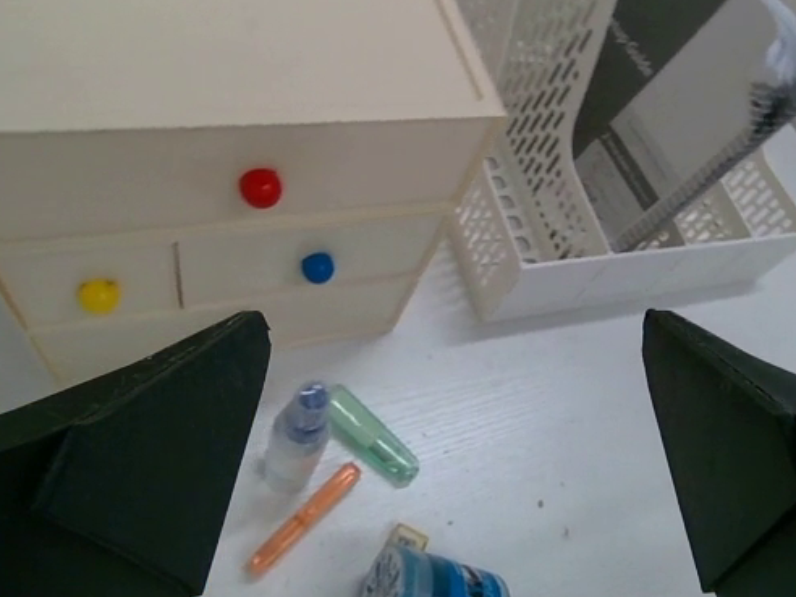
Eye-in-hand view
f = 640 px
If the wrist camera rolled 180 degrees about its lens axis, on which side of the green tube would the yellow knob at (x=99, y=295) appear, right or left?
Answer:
right
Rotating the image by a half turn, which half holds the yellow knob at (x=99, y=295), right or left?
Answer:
right
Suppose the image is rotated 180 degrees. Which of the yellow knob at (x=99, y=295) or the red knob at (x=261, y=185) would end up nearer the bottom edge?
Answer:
the red knob
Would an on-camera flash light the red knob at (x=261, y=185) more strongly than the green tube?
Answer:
yes
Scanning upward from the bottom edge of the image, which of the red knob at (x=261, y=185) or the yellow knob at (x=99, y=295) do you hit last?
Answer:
the red knob
